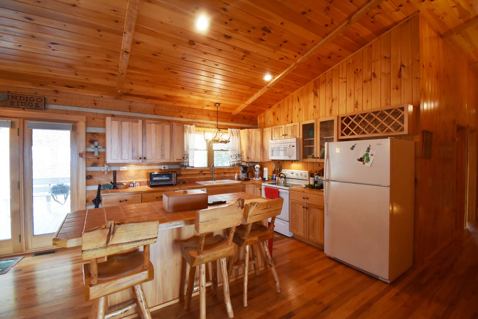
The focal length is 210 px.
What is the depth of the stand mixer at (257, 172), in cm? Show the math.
Edge pixels: (258, 164), (257, 180)
True size ≈ 37.7 cm
Size in the image = √((258 - 257)² + (180 - 164)²) = 16 px
Distance from the camera = focal length · true size / size in the image = 210 · 37.7 / 16 = 494.8 cm
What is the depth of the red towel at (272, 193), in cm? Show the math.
Edge pixels: (264, 192), (279, 192)
True size ≈ 28.3 cm
Size in the image = 279 - 264 = 15 px
Distance from the camera = focal length · true size / size in the image = 210 · 28.3 / 15 = 396.2 cm
